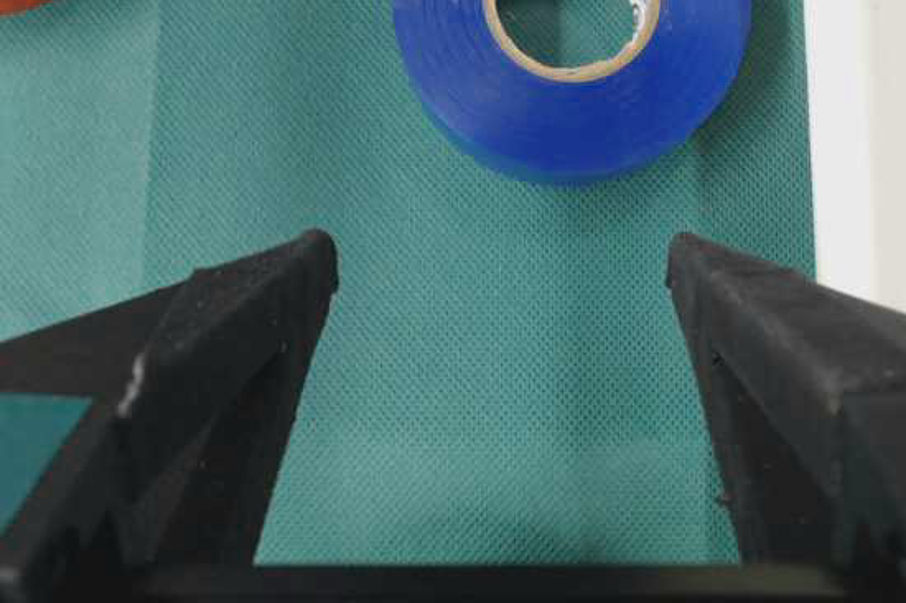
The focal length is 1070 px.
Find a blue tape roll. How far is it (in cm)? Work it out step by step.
Location: (532, 126)
Endpoints: (394, 4), (748, 4)
Size in the image = 748 - 394 = 354 px
Real size ≈ 7.3 cm
Depth = focal length * real size / size in the image = 1070 * 7.3 / 354 = 22.1 cm
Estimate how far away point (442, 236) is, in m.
0.232
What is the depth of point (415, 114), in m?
0.236
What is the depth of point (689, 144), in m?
0.236
